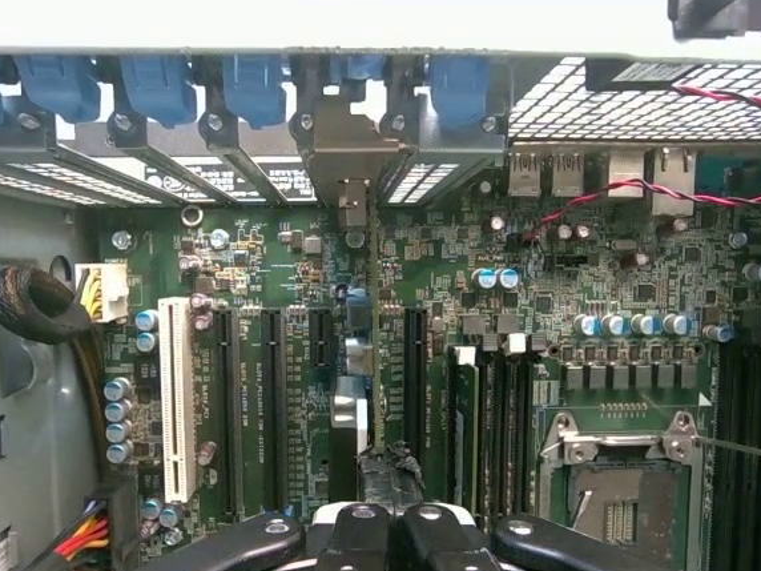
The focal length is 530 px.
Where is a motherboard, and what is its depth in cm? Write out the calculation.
Pixel: (535, 362)
Opposite edges: (105, 358), (717, 375)
Size in the image = √((717 − 105)² + (375 − 358)²) = 612 px
True size ≈ 27.4 cm
Distance = focal length × true size ÷ size in the image = 530 × 27.4 ÷ 612 = 23.7 cm
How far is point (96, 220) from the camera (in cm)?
22.1
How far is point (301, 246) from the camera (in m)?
0.226
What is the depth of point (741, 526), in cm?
24.0
